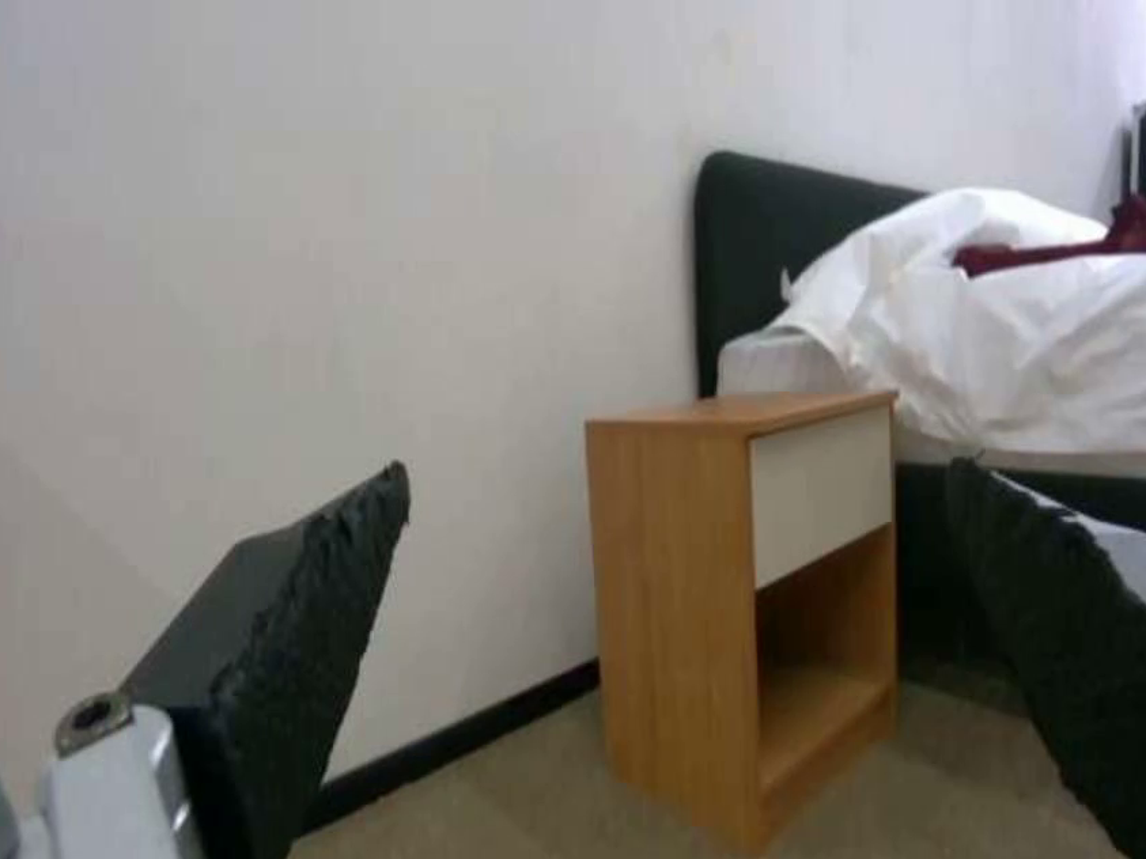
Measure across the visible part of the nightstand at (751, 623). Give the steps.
Actual span ~ 49.1 cm
Edges: (599, 627), (895, 620)
Span in pixels = sqrt((895 - 599)**2 + (627 - 620)**2) = 296 px
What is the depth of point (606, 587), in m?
1.06
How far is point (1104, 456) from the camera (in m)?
0.93
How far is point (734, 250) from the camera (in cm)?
151.1
